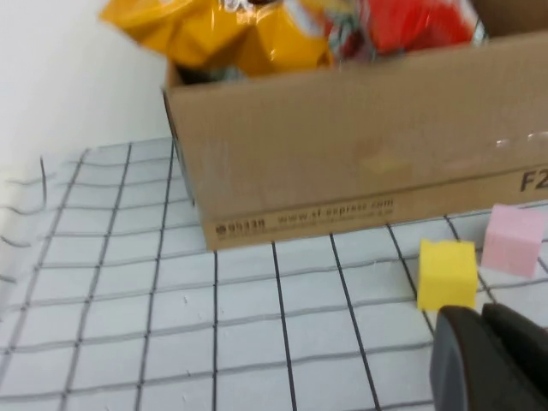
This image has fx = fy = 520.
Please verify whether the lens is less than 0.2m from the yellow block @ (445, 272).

Nope.

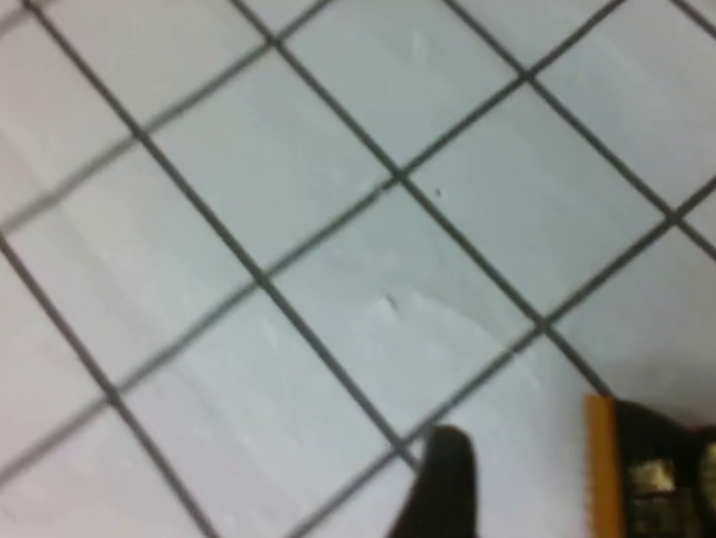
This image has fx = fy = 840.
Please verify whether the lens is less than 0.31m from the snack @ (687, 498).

Yep.

